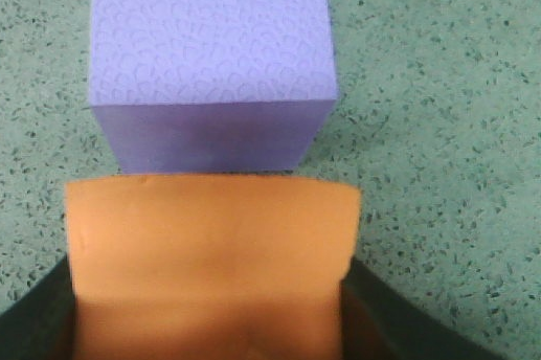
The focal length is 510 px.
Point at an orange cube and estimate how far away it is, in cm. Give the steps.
Pixel: (211, 277)
Edge pixels: (76, 304), (340, 304)
Apparent size = 340 - 76 = 264 px
Real size ≈ 4.8 cm
Depth = focal length · real size / apparent size = 510 · 4.8 / 264 = 9.3 cm
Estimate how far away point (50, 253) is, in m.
0.17
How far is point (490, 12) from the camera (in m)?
0.20
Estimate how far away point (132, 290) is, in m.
0.09
